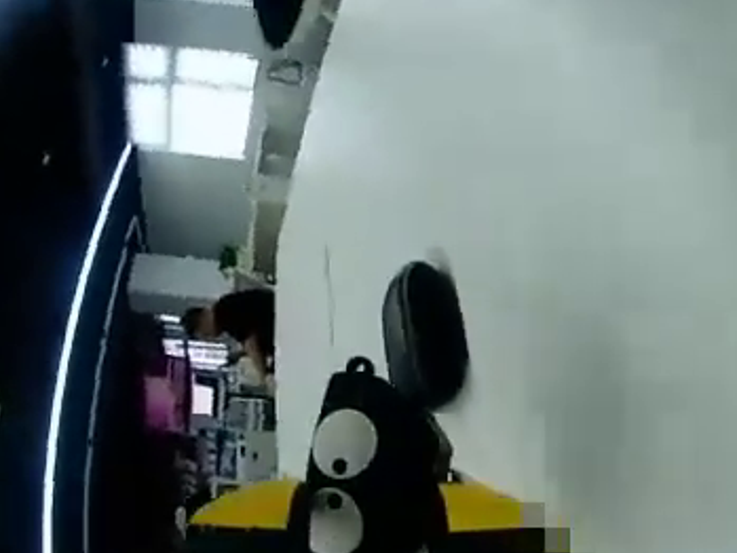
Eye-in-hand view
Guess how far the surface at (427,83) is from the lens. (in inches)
Approx. 12.5 in
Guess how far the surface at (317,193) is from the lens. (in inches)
Approx. 28.7 in
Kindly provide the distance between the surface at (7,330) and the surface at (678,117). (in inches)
Approx. 139.8 in
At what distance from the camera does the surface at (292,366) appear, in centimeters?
Approx. 83.4 cm
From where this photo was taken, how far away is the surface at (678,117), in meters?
Approx. 0.111 m
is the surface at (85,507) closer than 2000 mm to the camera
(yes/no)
No
